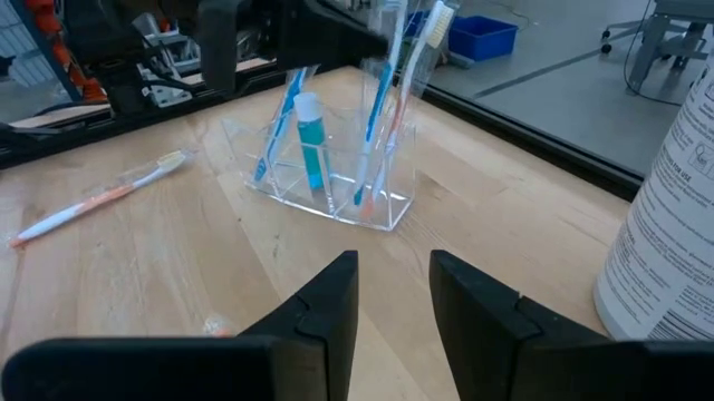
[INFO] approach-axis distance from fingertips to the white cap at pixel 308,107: 0.234 m.
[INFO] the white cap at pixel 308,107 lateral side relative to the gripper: Left.
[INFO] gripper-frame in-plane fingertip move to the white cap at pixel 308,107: 0.056 m left / 0.022 m up.
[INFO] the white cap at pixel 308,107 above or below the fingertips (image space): Above.
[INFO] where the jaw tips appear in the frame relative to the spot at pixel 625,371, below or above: Above.
